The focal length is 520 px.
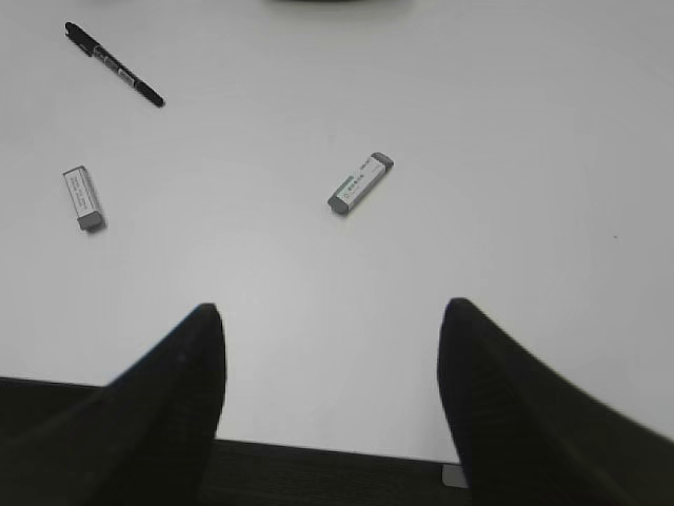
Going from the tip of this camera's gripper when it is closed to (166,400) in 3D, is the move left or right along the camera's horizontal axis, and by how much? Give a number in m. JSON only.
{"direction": "left", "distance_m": 0.027}

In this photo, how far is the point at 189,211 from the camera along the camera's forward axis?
1.291 ft

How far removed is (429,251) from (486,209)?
5.5 centimetres

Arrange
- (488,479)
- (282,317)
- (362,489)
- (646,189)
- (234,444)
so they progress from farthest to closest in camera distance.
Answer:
1. (362,489)
2. (646,189)
3. (282,317)
4. (234,444)
5. (488,479)

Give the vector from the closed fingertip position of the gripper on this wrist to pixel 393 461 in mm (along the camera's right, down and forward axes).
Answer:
(33, 111, 189)

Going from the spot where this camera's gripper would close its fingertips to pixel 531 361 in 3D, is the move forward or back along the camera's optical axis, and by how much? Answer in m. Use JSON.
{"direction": "back", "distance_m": 0.030}

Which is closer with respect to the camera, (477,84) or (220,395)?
(220,395)

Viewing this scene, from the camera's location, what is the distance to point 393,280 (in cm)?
35.9

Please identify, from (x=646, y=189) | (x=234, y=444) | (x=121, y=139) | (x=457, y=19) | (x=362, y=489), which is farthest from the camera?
(x=362, y=489)

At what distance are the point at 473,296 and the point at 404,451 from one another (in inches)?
4.31

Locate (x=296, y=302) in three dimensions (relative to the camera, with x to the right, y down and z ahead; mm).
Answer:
(-30, 47, 356)

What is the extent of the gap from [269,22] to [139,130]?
156 mm

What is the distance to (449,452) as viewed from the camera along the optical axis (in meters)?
0.309

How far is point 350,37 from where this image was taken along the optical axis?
46.6 centimetres

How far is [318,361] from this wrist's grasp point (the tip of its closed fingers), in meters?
0.224

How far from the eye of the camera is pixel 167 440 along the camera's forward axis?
0.084 metres

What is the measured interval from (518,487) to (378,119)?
0.370m

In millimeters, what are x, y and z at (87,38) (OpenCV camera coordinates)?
(-228, -177, 472)

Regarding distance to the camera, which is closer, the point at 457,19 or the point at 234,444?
the point at 234,444

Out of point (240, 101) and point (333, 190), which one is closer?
point (333, 190)

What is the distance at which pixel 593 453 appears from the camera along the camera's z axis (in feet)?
0.211

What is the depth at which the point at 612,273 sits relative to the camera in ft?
1.161

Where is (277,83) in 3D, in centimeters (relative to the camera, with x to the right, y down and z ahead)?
(-5.3, -12.9, 44.7)

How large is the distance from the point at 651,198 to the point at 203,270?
0.328 m

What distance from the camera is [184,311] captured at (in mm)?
358

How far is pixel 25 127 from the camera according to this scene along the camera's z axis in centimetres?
43.9

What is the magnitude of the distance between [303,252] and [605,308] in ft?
0.677
